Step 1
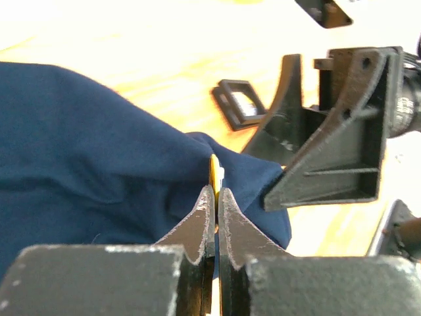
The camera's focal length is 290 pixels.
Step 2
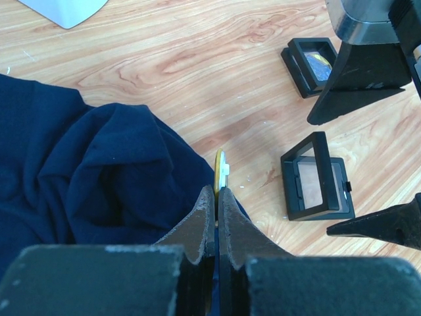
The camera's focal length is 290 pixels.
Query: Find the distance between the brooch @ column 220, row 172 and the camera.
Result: 0.146 m
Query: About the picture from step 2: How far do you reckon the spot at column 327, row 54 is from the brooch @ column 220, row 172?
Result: 0.307 m
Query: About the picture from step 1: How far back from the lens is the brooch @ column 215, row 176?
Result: 0.143 m
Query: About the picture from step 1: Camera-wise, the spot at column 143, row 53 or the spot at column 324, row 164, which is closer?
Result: the spot at column 324, row 164
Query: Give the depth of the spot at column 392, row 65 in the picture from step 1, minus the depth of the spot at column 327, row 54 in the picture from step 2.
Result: -0.209 m
